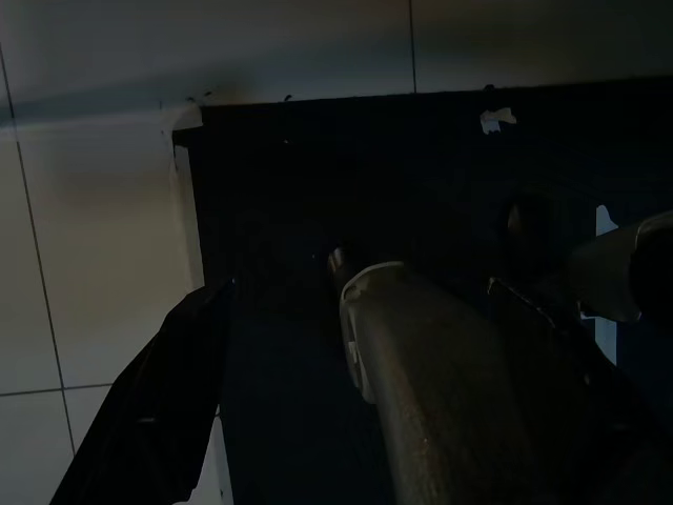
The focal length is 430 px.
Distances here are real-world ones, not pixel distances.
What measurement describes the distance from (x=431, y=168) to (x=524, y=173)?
13.2 centimetres

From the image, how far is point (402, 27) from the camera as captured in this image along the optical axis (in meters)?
0.578

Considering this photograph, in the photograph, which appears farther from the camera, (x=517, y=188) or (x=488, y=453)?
(x=517, y=188)

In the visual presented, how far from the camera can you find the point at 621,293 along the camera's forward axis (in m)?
0.367

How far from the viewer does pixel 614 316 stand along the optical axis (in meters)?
0.391

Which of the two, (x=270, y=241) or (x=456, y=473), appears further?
(x=270, y=241)

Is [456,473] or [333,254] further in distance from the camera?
[333,254]

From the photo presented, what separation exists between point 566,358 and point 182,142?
0.566 metres

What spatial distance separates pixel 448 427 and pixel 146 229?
1.772 feet

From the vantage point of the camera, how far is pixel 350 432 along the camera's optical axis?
620mm

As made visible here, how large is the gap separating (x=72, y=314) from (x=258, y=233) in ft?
0.910

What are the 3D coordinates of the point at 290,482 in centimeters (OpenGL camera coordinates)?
(-7.6, -34.2, -62.3)

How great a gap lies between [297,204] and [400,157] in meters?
0.154

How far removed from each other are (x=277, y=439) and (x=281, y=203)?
0.336 m

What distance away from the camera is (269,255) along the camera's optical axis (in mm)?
583

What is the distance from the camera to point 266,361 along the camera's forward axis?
0.599 meters

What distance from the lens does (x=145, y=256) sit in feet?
1.879

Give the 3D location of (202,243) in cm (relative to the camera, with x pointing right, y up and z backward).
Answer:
(-18.8, 0.6, -57.5)

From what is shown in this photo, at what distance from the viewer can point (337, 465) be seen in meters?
0.622

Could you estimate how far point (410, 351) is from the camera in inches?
6.53

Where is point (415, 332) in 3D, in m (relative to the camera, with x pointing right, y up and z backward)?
(0.030, -0.035, -0.179)
